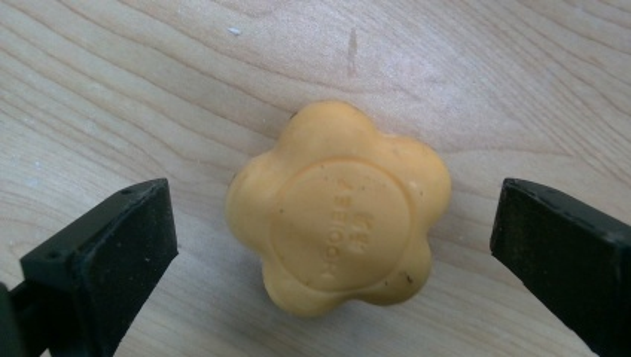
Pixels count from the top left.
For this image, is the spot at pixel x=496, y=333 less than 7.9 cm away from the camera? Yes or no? No.
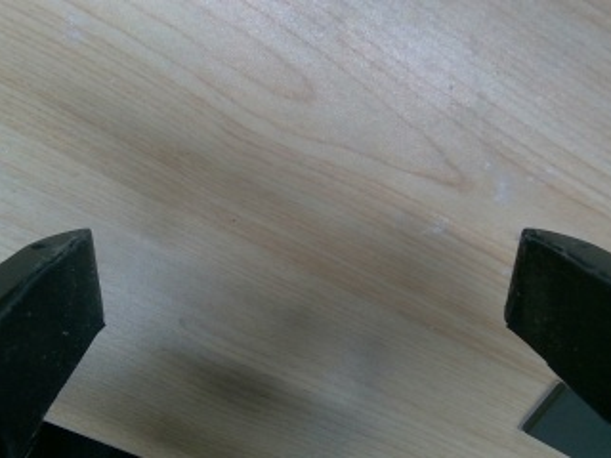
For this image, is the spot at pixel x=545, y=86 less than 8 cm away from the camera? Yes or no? No.
